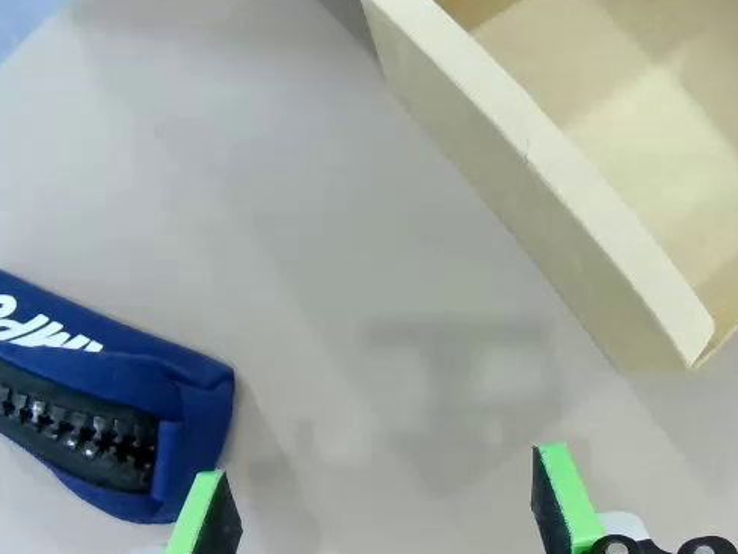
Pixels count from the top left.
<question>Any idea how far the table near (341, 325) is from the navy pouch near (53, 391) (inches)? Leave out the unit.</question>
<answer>5</answer>
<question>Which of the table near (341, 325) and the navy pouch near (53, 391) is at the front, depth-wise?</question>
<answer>navy pouch</answer>
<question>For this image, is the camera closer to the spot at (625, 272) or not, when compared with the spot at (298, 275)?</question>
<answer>yes</answer>
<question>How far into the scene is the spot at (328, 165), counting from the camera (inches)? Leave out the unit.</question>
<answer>11</answer>
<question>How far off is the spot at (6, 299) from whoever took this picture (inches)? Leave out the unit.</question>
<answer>10</answer>
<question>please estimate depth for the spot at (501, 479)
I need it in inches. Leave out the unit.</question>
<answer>9</answer>
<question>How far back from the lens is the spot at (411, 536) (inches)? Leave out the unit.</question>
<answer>9</answer>
